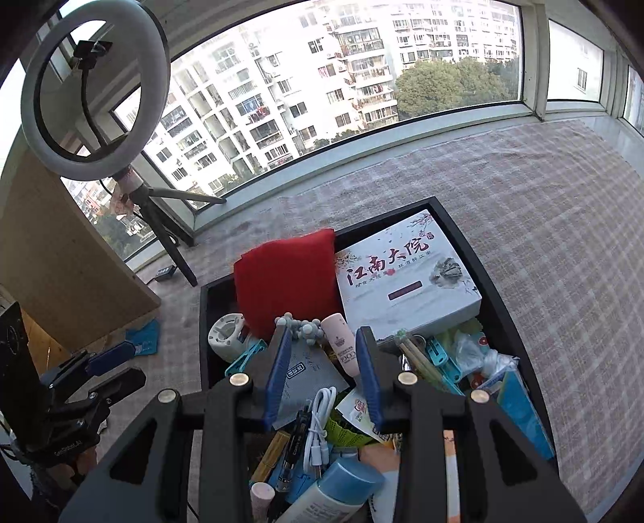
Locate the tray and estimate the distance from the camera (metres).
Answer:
(487, 284), 0.196 metres

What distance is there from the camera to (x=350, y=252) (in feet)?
0.875

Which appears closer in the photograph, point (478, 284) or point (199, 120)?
point (478, 284)

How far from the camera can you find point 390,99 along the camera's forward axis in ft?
1.221

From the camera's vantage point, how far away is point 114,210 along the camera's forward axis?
0.261 m

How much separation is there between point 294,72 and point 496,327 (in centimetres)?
43.9

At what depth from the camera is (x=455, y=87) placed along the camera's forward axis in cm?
35.3

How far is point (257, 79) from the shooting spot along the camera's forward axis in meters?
0.300

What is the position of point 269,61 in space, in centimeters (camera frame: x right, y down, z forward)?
(-8.3, -32.2, 28.1)

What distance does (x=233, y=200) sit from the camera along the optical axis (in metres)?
0.441

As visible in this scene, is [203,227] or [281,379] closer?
[281,379]

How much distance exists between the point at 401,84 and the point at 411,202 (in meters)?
0.243

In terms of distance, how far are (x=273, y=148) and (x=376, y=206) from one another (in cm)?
21.9

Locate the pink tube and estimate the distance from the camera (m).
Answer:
[342,345], 0.191 m

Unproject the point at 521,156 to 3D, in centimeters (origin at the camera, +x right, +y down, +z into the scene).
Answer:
(36.9, -20.7, 31.3)

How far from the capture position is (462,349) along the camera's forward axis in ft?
0.574

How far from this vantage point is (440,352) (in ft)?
0.567

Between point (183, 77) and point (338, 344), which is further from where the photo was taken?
point (183, 77)

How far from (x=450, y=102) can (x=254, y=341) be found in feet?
1.836
